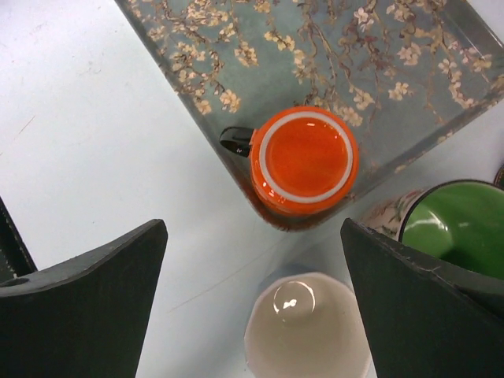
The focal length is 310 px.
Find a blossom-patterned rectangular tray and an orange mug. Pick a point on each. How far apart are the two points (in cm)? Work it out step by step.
Blossom-patterned rectangular tray: pixel (406, 70), depth ≈ 32.6 cm
Orange mug: pixel (303, 153), depth ≈ 23.6 cm
Difference in the image plane ≈ 16.0 cm
Depth difference = 32.6 - 23.6 = 9.0 cm
Straight-line distance = √(difference in the image plane² + depth difference²) = √(16.0² + 9.0²) = 18.4 cm
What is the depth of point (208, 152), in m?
0.32
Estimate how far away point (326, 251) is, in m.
0.31
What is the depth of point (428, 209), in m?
0.30
